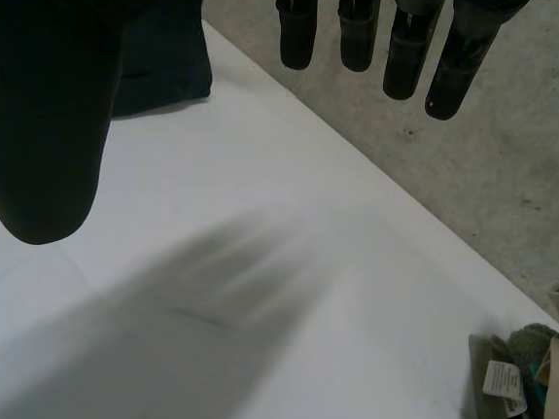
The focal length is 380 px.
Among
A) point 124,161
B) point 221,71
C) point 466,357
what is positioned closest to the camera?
point 124,161

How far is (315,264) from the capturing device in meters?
0.321

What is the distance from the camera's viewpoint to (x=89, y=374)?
165 mm

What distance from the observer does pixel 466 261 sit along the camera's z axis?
0.549 meters

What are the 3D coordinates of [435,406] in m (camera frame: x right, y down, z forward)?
(0.111, 0.141, 0.273)

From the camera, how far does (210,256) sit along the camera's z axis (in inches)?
10.24

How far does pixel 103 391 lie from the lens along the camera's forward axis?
164 millimetres

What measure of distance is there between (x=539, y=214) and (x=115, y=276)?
596mm

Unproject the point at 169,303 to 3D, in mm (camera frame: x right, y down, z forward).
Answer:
(-61, 52, 214)

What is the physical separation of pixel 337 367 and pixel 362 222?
218 millimetres

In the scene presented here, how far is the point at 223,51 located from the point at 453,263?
0.496m

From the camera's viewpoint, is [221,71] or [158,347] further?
[221,71]

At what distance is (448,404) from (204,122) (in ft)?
1.095

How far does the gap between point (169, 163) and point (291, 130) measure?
0.842 feet

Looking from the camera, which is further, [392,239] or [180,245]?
[392,239]

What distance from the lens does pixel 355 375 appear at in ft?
0.828

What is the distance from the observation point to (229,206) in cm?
31.4

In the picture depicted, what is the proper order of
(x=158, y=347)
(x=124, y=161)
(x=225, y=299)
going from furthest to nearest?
(x=124, y=161)
(x=225, y=299)
(x=158, y=347)

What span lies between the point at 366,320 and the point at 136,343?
0.599 feet

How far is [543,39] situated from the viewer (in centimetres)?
51.0

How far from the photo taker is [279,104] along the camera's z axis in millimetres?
598

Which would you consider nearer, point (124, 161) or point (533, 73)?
point (124, 161)

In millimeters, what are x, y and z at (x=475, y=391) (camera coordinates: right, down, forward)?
(161, 149, 312)
